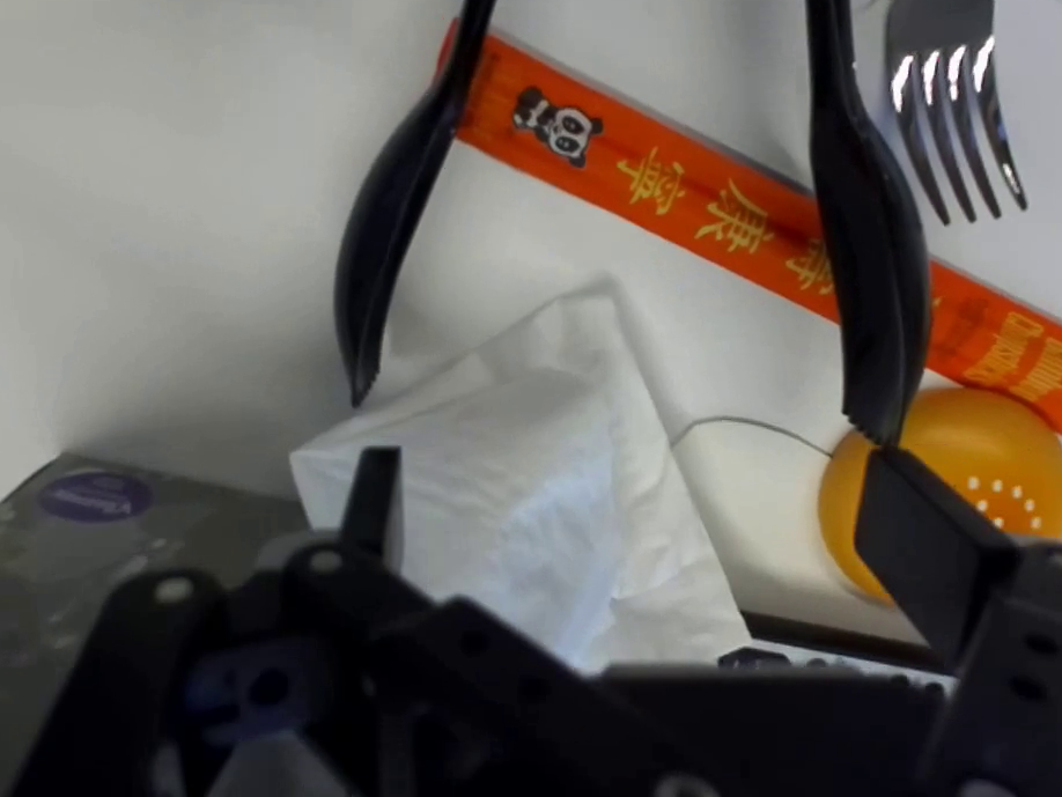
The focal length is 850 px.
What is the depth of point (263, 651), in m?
0.11
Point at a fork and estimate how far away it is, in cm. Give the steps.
Pixel: (938, 26)
Edge pixels: (893, 101), (996, 85)
Size in pixels = √((996 - 893)² + (101 - 85)²) = 104 px
Real size ≈ 2.7 cm
Depth = focal length × real size / size in pixels = 850 × 2.7 / 104 = 22.1 cm
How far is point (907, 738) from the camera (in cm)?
8.6
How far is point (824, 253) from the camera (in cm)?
24.0
